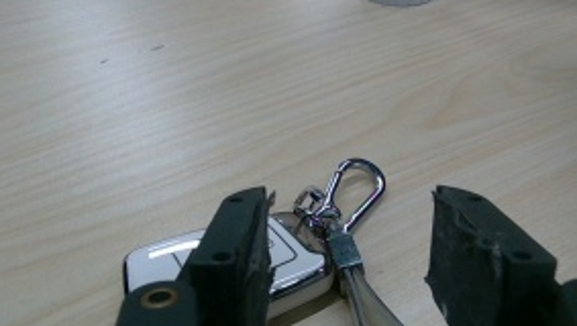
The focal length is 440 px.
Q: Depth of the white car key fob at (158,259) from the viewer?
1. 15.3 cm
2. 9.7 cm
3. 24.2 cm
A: 1. 15.3 cm
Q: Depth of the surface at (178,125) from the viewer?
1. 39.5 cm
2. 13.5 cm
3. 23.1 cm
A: 3. 23.1 cm
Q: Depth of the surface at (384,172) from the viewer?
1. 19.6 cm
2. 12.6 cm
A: 1. 19.6 cm
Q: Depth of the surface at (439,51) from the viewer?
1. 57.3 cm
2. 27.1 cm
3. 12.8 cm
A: 2. 27.1 cm
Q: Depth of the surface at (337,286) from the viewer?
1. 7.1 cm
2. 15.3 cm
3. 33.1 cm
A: 2. 15.3 cm
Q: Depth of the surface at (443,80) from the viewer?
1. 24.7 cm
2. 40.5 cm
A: 1. 24.7 cm
